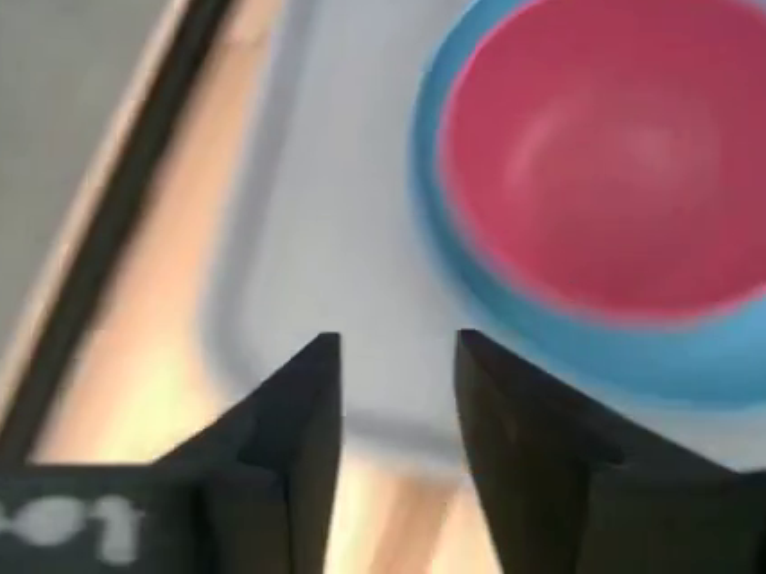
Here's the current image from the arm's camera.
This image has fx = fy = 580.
To bring the tool in line with the tray located at <323, 268>, nudge it left.
The remaining forward travel before the fingers are even with the tray located at <323, 268> is 20.8 centimeters.
